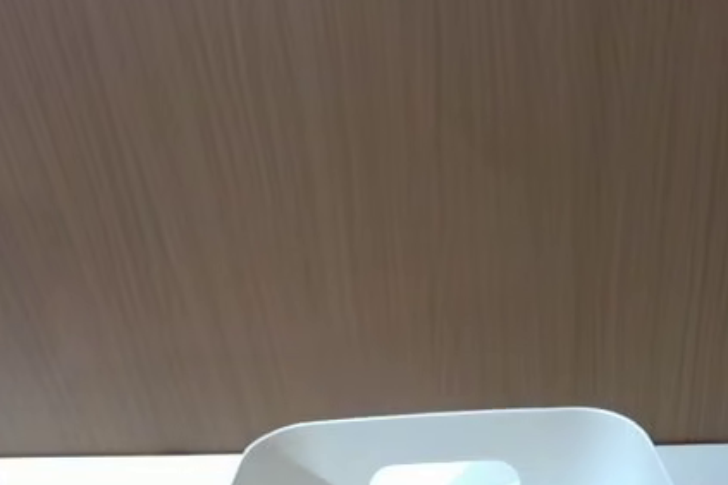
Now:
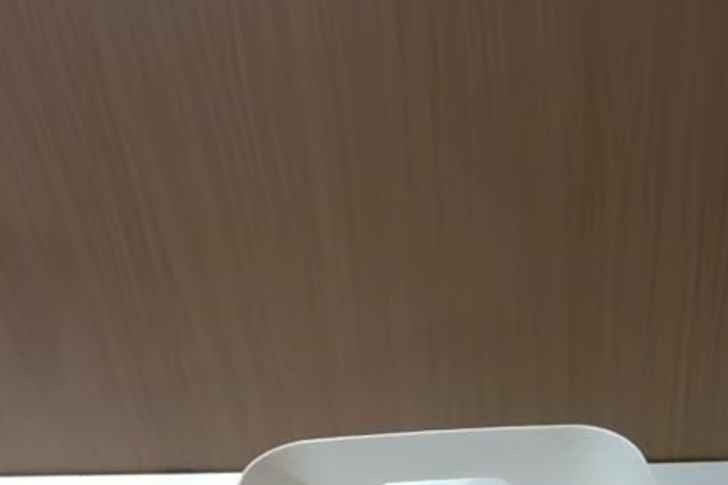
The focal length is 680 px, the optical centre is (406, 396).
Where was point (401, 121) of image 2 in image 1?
[403, 92]
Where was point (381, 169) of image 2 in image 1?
[382, 143]
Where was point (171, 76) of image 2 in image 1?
[164, 44]
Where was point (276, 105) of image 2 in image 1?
[273, 76]
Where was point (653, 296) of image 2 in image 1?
[659, 275]
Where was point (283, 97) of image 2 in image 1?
[280, 67]
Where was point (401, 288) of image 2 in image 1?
[402, 266]
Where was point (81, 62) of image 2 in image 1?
[70, 29]
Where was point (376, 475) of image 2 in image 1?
[376, 458]
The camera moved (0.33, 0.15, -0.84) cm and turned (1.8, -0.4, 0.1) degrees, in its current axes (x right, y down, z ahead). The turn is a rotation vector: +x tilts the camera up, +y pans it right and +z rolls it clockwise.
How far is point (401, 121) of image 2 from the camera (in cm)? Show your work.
Same point in image 1: (403, 92)
Lens distortion: small
Corrected for the turn = (403, 92) rotated by (-1.8, 0.4, -0.1) degrees = (407, 117)
Parallax in x = 407 - 401 = 6 px, too small to triangulate
Depth by eye ≈ 40.2 cm
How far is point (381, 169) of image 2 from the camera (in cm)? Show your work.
Same point in image 1: (382, 143)
Lens distortion: small
Corrected for the turn = (382, 143) rotated by (-1.8, 0.4, -0.1) degrees = (387, 167)
Parallax in x = 387 - 381 = 6 px, too small to triangulate
Depth by eye ≈ 41.7 cm
